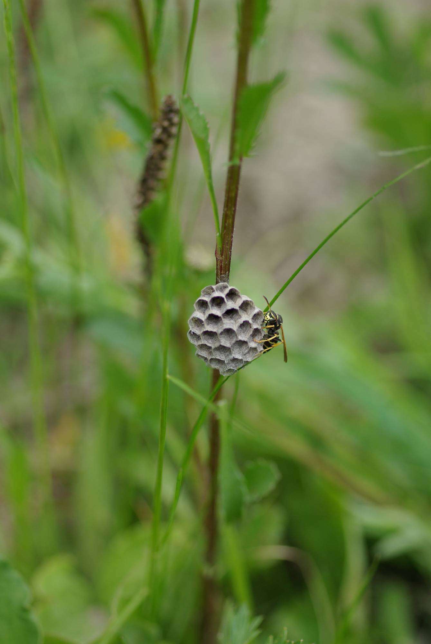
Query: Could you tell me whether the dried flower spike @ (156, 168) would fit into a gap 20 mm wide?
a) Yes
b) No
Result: a) Yes
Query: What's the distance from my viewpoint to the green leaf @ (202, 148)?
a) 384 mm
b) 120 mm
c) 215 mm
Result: c) 215 mm
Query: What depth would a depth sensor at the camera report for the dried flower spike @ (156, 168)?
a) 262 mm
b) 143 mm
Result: a) 262 mm
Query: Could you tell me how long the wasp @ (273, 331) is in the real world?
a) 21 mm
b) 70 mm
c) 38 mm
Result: a) 21 mm
